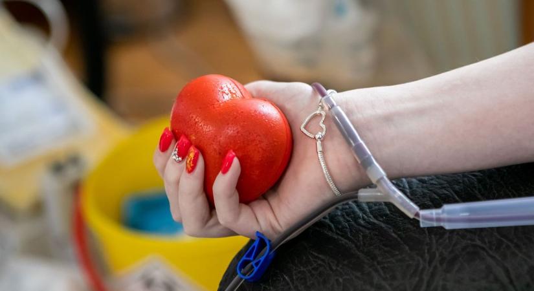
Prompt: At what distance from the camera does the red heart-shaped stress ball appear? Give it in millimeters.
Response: 496 mm

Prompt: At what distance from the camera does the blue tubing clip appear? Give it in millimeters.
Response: 498 mm

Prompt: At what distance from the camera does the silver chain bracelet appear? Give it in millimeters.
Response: 521 mm

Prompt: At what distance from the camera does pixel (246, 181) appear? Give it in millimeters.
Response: 507 mm

